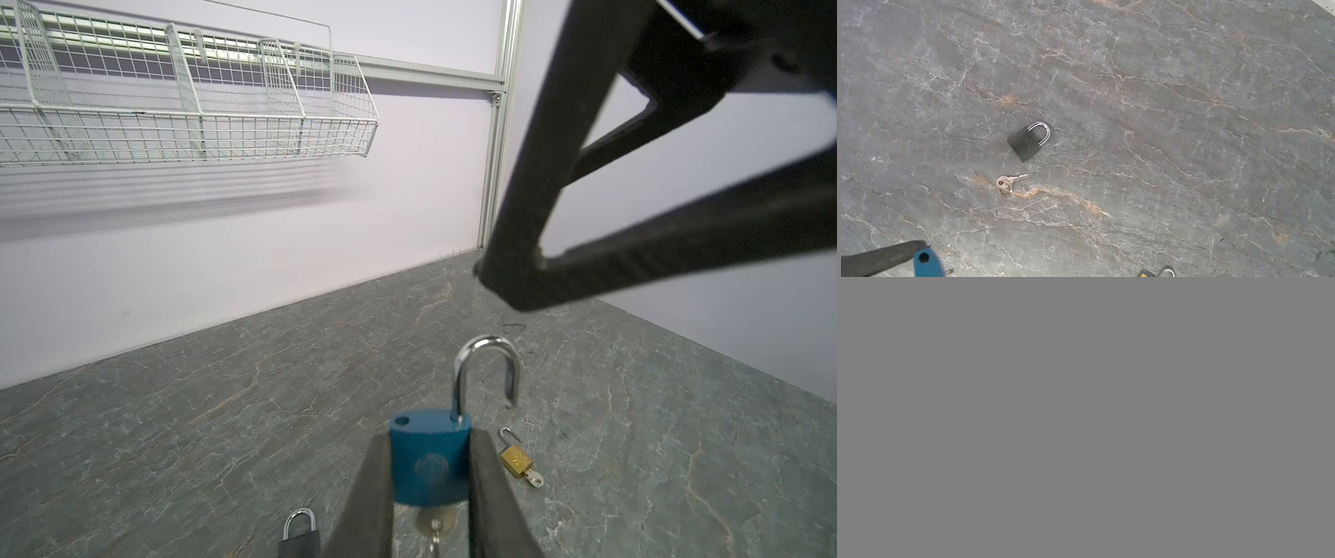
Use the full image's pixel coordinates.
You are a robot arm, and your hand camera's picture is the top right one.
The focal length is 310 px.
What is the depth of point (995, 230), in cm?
36.9
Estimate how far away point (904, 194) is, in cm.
36.8
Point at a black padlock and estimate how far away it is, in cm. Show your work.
Pixel: (1027, 142)
Opposite edges: (1014, 151), (1049, 126)
Span in pixels = √((1049 − 1014)² + (151 − 126)²) = 43 px
Actual span ≈ 5.5 cm
Distance = focal length × actual span / span in pixels = 310 × 5.5 / 43 = 39.7 cm
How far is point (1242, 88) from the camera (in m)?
0.415
